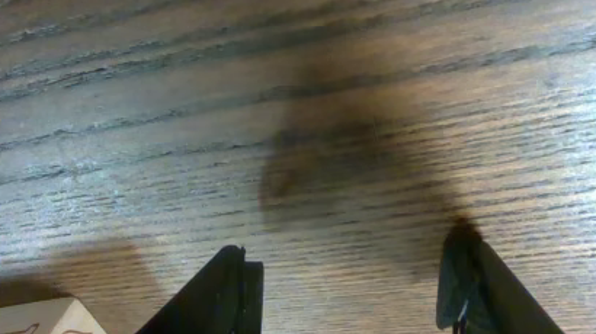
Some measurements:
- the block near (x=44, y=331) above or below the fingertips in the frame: below
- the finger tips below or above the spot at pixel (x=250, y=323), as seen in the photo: above
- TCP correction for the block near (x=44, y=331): 6.8 centimetres left and 2.8 centimetres down
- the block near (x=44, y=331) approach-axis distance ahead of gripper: 0.8 centimetres
